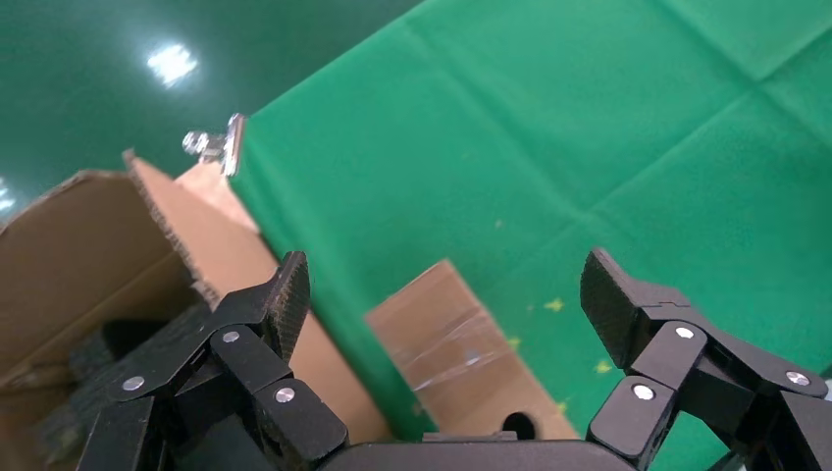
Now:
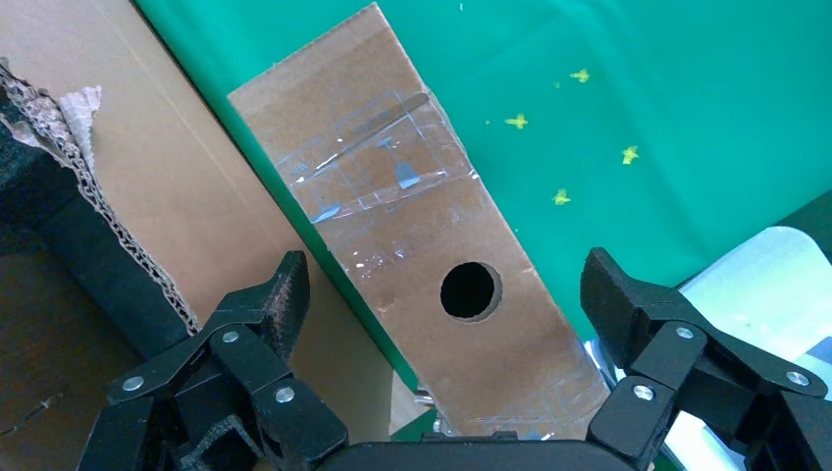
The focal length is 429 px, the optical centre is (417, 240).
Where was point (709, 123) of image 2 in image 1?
[718, 294]
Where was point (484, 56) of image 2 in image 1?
[520, 257]
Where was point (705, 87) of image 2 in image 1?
[705, 267]
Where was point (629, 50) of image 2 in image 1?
[634, 244]
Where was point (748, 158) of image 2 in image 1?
[762, 321]
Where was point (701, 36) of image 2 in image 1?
[689, 229]
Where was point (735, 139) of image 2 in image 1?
[745, 306]
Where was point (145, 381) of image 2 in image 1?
on the gripper
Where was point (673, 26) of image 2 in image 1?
[665, 224]
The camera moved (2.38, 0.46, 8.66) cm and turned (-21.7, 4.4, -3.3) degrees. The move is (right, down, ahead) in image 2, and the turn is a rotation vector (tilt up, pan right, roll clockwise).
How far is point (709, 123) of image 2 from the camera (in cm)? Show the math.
Match in image 1: (718, 294)
Lens distortion: small
Without the rotation = (718, 294) rotated by (21.7, -4.4, 3.3) degrees = (677, 146)
Shift in x = 677 − 709 = -32 px
Pixels from centre = 677 − 417 = 260 px
Depth = (focal length × move right − pixels from centre × move ahead) / shift = (429 × 2.38 − 260 × 8.66) / (-32) = (1021.02 − 2251.6) / (-32) = -1230.58 / (-32) = 38.5 cm
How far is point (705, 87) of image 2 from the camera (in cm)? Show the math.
Match in image 1: (705, 267)
Lens distortion: small
Without the rotation = (705, 267) rotated by (21.7, -4.4, 3.3) degrees = (673, 119)
Shift in x = 673 − 705 = -32 px
Pixels from centre = 673 − 417 = 256 px
Depth = (focal length × move right − pixels from centre × move ahead) / shift = (429 × 2.38 − 256 × 8.66) / (-32) = (1021.02 − 2216.96) / (-32) = -1195.94 / (-32) = 37.4 cm
